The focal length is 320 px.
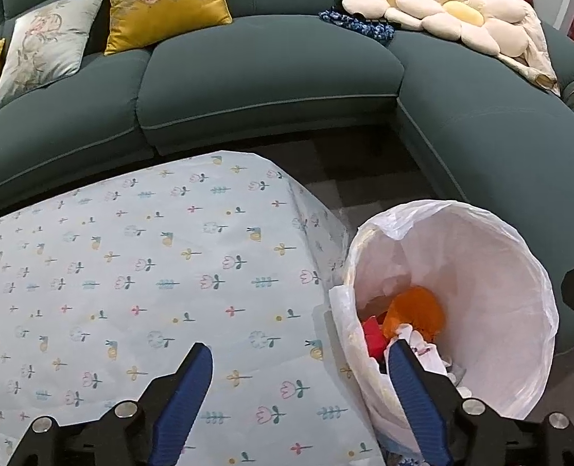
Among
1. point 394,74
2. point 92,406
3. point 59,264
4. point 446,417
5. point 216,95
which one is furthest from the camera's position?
point 394,74

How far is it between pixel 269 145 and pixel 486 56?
0.842 meters

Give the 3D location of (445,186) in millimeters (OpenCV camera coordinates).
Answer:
(354, -111, 649)

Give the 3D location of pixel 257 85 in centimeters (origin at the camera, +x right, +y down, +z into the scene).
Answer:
(-7.2, -35.5, 69.9)

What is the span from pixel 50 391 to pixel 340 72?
0.841 meters

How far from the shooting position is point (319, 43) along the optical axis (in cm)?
75.6

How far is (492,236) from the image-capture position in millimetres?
320

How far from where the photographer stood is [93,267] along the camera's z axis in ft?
1.021

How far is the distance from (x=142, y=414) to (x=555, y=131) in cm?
94.6

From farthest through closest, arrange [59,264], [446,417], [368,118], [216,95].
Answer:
[368,118] > [216,95] > [59,264] > [446,417]

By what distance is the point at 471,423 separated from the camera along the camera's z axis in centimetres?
6.0

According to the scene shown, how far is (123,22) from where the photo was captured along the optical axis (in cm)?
76.8

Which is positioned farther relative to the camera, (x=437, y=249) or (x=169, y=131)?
(x=169, y=131)

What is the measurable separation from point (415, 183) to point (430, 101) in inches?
15.34

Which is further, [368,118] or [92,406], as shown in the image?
[368,118]

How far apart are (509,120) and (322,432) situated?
74.5 cm

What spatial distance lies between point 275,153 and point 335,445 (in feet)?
3.193

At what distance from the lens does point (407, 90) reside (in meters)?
0.737

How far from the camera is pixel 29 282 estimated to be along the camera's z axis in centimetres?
29.8

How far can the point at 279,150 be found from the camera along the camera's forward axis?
1079 millimetres

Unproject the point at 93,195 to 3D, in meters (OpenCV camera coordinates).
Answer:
(-0.265, -0.056, 0.377)

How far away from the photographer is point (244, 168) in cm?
39.7
